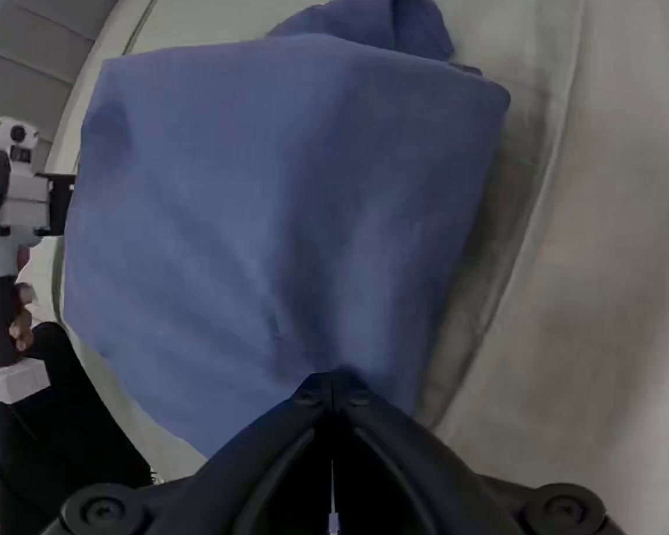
- Does the spot at pixel (368, 67) lie beyond 6.2 cm of the camera? Write 1 for yes and 0 for no.
- 1
- At what distance from the camera does the spot at pixel (589, 278) appear? No need to be exact. Tell me briefly.
- Roughly 8 cm.
- How distant is the spot at pixel (237, 451) from the spot at pixel (611, 311)? No need to be exact. Answer in a sentence.
- It comes to 11 cm.
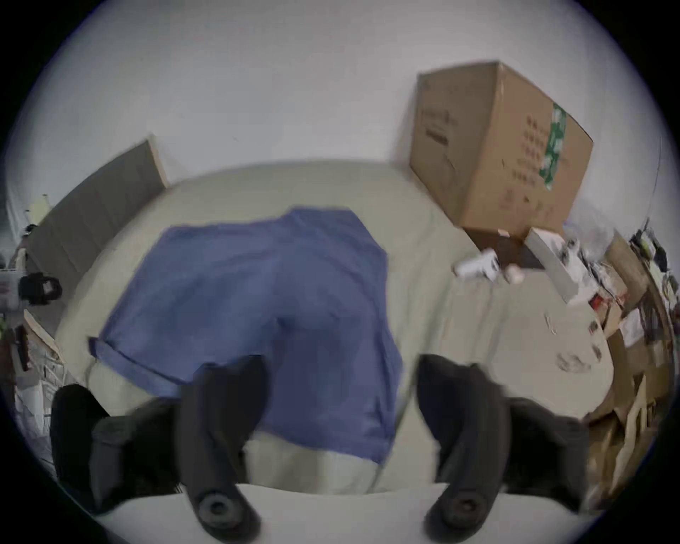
- Does the spot at pixel (451, 271) lie beyond 20 cm of the camera? Write 1 for yes and 0 for no.
- 1
- At what distance from the camera does the spot at pixel (433, 266) appear? No need to be exact. Tell me briefly.
- Roughly 41 cm.
- How distant is the spot at pixel (395, 231) from the spot at pixel (500, 258)? No need to be exact. Answer in a sentence.
- It comes to 31 cm.
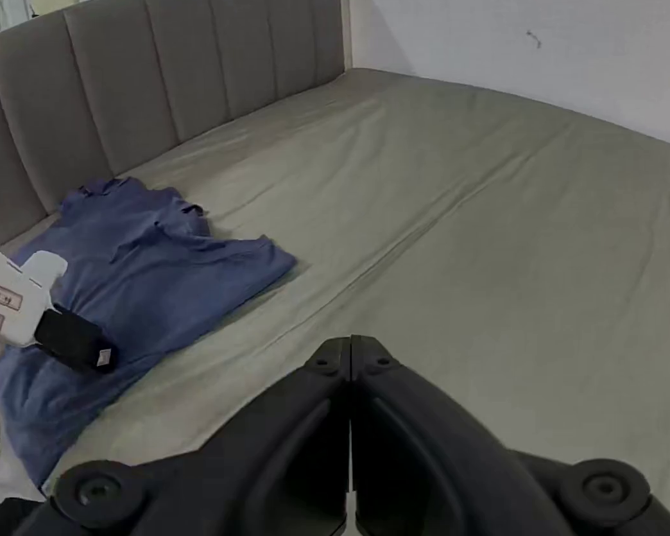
- Does the spot at pixel (236, 336) lie beyond 49 cm of the camera? Write 1 for yes and 0 for no.
- 0
- At what distance from the camera does the spot at pixel (507, 287) appear? No need to be exact. Tell me briefly.
- Roughly 40 cm.
- How distant is the spot at pixel (507, 287) from the spot at pixel (461, 260)? No need to be exact. Answer in a sentence.
- It comes to 7 cm.
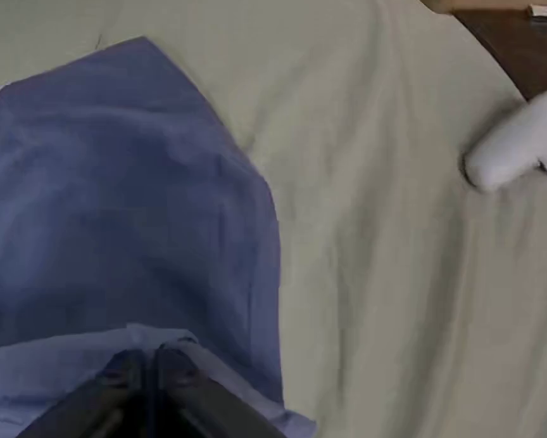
- Does the spot at pixel (103, 404) lie beyond 11 cm of the camera? Write 1 for yes and 0 for no.
- 0
- At what distance from the camera does the spot at pixel (295, 14) appear? No need to be exact. Tell me briefly.
- Roughly 34 cm.
- How distant is the spot at pixel (103, 404) from the spot at pixel (295, 14)? No need to be exact. Answer in a sentence.
- It comes to 37 cm.
